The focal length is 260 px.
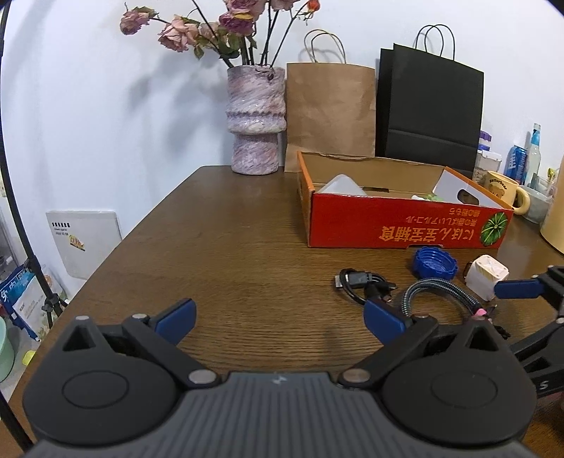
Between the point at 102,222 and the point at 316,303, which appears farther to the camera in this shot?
the point at 102,222

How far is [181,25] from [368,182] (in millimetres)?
472

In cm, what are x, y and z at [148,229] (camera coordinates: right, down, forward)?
(-19.3, -0.8, 34.9)

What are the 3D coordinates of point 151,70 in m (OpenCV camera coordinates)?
(-0.352, -0.445, 0.549)

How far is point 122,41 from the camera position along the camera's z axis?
49.3 centimetres

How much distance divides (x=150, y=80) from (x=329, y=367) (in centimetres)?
75.7

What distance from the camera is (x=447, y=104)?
0.454 metres

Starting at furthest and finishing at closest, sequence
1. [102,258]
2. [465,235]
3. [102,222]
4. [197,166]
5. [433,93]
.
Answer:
[102,258] > [102,222] > [197,166] > [433,93] > [465,235]

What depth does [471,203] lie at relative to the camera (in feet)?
1.280

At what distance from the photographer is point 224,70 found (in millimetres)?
556

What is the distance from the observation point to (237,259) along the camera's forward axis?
0.293 metres

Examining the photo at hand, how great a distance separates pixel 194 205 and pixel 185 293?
0.716 feet

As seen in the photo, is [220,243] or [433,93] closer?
[220,243]

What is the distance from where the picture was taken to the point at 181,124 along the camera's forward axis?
2.052 ft

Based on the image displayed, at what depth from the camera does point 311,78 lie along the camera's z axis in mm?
517

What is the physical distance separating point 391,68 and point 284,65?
0.837 feet

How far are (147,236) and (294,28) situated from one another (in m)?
0.571

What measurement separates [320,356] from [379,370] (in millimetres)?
135

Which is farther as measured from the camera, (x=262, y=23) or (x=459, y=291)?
(x=262, y=23)

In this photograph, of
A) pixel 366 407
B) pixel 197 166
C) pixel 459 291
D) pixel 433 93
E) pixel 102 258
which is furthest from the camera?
pixel 102 258

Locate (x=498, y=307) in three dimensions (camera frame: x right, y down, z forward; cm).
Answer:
(24.5, 8.1, 21.1)

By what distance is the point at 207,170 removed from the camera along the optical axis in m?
0.606

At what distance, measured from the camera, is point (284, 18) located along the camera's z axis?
47.9 centimetres
